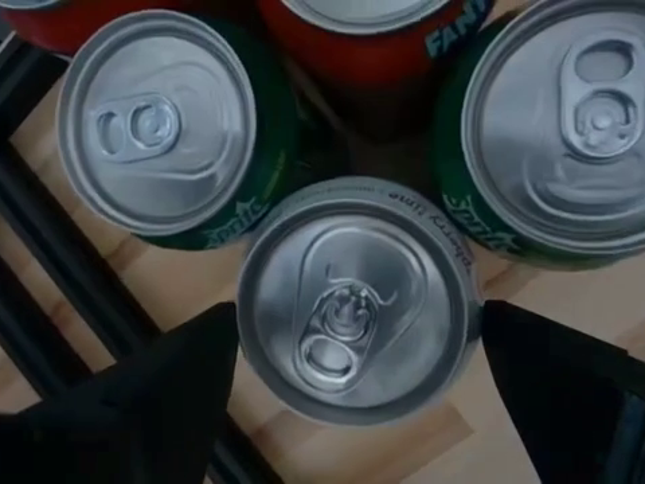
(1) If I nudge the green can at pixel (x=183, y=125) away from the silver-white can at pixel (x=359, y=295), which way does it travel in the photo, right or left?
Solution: left
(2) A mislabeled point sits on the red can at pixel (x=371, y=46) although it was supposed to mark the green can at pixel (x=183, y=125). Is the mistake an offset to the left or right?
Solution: right
